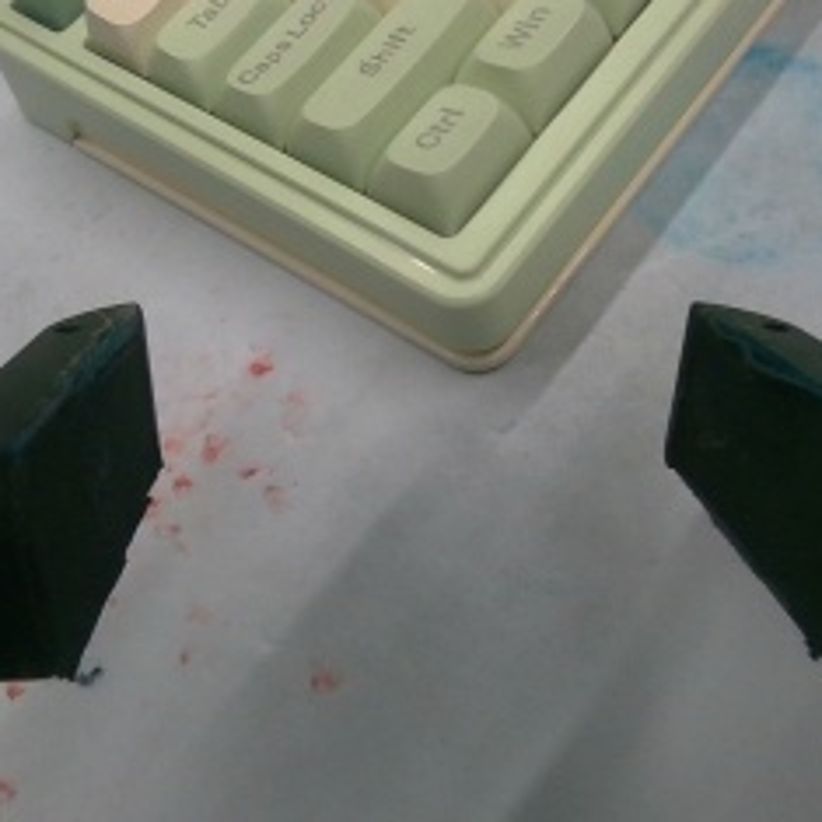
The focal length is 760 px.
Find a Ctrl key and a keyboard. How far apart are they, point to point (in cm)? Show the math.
Ctrl key: at (459, 145), depth ≈ 11.6 cm
Keyboard: at (414, 131), depth ≈ 12.0 cm
Gap in the image plane ≈ 0.8 cm
Depth gap = 12.0 − 11.6 = 0.4 cm
Straight-line distance = √(gap in the image plane² + depth gap²) = √(0.8² + 0.4²) = 0.9 cm
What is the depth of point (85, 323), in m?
0.100
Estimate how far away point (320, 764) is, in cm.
11.1
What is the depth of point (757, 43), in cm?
14.4
